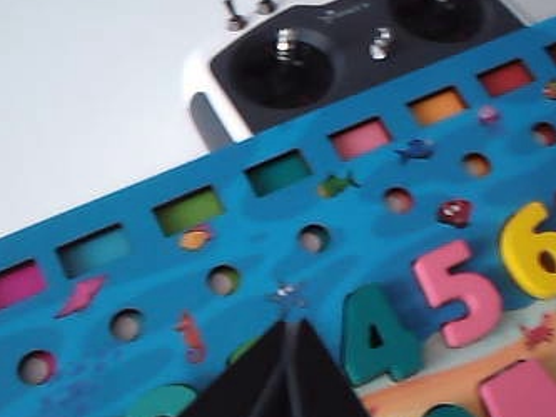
Approach-axis distance from fingertips to the remote controller at pixel (x=359, y=47), please. Answer: Around 24.9 cm to go.
To get my fingers lined up with the remote controller at pixel (x=359, y=47), which way and how far do I move sideways? Answer: 0.9 cm right to line up with the remote controller at pixel (x=359, y=47).
